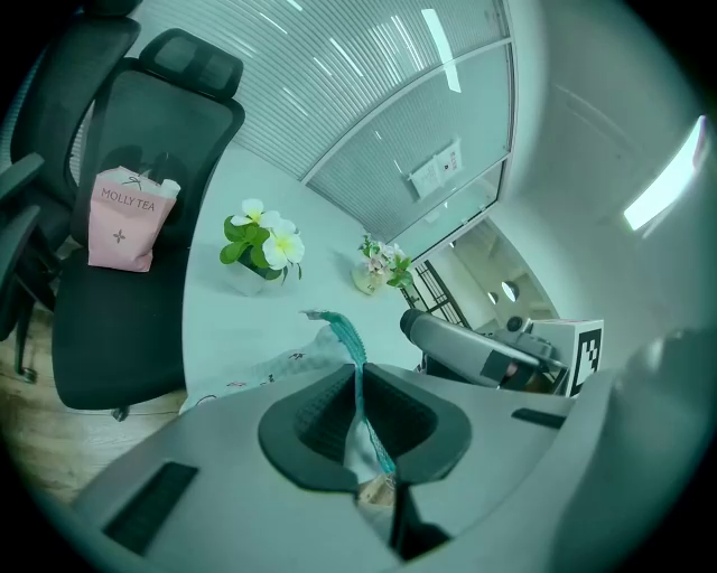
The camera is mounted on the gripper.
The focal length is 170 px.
- the spot at pixel [421, 208] ↔ the spot at pixel [327, 306] distance (cm): 143.0
- the spot at pixel [239, 288] ↔ the spot at pixel [371, 200] distance (cm): 112.6
- the spot at pixel [441, 244] ↔ the spot at pixel [202, 241] distance (cm): 259.5
- the spot at pixel [239, 288] distance from lens (cm): 24.3
- depth difference (the spot at pixel [466, 261] farther than the spot at pixel [441, 244]) (cm): 148.1
- farther of the spot at pixel [371, 200] and the spot at pixel [202, 241]: spot at pixel [371, 200]
